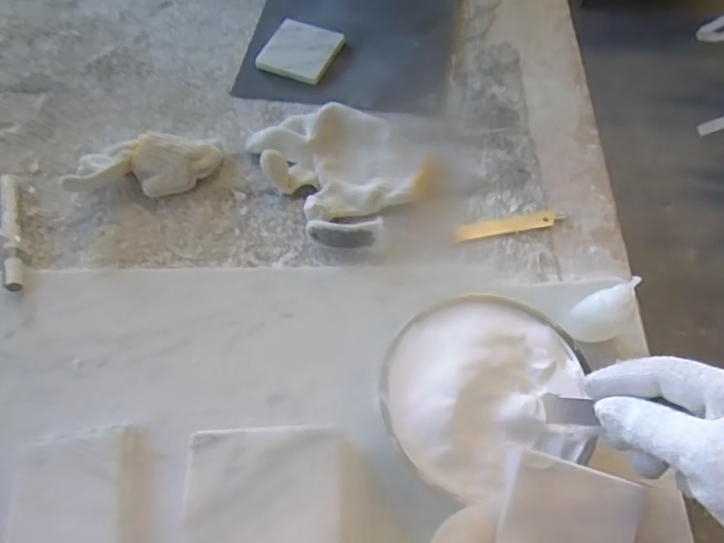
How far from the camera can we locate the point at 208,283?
0.480 meters

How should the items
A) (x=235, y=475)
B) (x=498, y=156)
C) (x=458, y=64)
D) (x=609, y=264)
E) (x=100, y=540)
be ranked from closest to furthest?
(x=235, y=475) → (x=100, y=540) → (x=609, y=264) → (x=498, y=156) → (x=458, y=64)

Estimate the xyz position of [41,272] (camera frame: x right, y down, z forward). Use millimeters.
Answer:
(-292, 1, 486)

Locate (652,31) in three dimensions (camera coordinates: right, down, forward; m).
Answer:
(0.914, -0.758, 1.684)

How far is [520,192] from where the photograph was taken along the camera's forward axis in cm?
51.4

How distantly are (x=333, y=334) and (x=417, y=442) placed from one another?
0.121 meters

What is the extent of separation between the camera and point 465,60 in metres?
0.590

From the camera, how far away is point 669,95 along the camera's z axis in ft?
4.913

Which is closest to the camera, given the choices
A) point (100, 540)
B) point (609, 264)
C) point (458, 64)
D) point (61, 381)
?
point (100, 540)

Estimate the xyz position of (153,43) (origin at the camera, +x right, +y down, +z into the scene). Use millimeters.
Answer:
(-246, -270, 632)

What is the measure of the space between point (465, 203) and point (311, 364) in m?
0.207

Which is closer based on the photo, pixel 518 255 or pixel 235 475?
pixel 235 475

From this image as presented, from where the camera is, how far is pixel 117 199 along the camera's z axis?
1.743ft

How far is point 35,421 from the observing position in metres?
0.413

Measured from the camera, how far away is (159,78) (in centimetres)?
60.5

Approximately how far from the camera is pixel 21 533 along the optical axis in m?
0.369

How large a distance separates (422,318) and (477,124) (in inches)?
9.59

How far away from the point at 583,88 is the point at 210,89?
406mm

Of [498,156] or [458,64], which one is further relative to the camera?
[458,64]

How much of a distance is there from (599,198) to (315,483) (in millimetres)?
395

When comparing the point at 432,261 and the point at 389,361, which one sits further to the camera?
the point at 432,261

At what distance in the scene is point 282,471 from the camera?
0.265 meters

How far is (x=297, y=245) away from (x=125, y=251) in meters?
0.163
